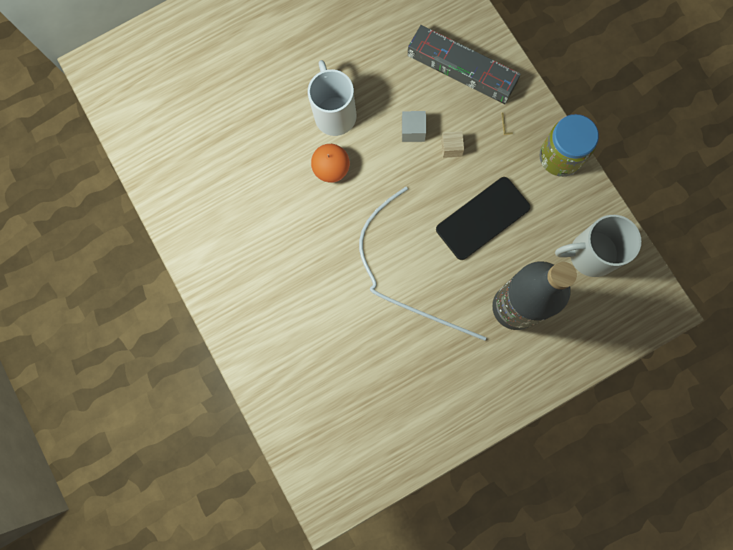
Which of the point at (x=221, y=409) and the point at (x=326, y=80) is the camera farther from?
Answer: point at (x=221, y=409)
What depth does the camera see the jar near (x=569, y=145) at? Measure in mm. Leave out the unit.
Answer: 1014
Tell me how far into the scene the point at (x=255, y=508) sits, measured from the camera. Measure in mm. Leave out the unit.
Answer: 1751
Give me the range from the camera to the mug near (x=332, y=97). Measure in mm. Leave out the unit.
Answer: 1142
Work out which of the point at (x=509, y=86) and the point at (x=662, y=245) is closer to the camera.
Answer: point at (x=509, y=86)
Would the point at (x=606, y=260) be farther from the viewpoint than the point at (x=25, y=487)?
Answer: no
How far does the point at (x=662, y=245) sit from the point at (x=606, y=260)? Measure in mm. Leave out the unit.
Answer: 869
